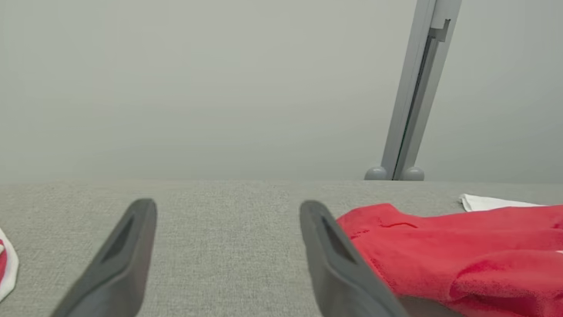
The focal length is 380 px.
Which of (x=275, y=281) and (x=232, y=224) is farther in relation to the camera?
(x=232, y=224)

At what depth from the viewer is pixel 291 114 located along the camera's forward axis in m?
0.67

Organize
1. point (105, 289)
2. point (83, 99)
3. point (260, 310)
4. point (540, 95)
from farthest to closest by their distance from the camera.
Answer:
1. point (540, 95)
2. point (83, 99)
3. point (260, 310)
4. point (105, 289)

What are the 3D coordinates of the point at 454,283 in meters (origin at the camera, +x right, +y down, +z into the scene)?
(0.096, 0.070, 0.215)

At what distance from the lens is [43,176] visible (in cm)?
68.0

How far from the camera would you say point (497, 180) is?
2.521 feet

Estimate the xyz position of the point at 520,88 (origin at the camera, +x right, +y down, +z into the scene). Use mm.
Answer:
(405, -118, 689)

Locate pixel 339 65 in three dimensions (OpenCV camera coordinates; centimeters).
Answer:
(9.4, -15.1, 64.5)

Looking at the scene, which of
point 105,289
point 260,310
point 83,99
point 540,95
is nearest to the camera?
point 105,289

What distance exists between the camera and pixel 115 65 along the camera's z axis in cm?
61.0

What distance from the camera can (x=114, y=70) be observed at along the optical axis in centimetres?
61.2

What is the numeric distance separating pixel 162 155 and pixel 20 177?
0.951ft

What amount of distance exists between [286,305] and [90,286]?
0.19 metres

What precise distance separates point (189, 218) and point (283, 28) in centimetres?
39.2

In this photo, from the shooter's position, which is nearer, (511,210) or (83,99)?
(511,210)

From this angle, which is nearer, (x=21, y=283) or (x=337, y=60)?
(x=21, y=283)

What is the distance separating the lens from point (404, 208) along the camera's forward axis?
0.37 meters

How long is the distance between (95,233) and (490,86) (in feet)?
2.18

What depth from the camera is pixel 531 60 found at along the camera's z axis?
0.67m

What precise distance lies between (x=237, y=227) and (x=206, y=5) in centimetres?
40.7

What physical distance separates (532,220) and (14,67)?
0.73m

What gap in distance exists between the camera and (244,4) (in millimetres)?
592

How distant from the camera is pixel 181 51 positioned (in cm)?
61.1
